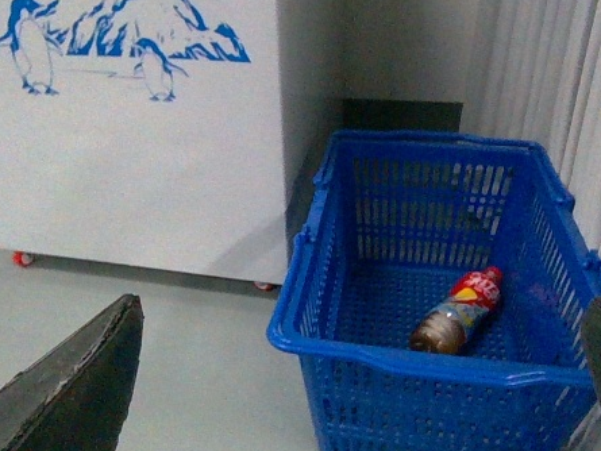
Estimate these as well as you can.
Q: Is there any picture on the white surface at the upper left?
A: Yes, there is a blue picture on it.
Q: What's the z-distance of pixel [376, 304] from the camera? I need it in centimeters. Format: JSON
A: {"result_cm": 83.9}
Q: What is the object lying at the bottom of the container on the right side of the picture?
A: A plastic bottle
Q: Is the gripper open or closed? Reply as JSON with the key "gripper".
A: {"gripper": "open"}
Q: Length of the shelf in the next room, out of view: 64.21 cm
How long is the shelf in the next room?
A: 64.21 cm
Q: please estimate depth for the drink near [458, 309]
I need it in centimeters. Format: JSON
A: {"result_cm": 74.6}
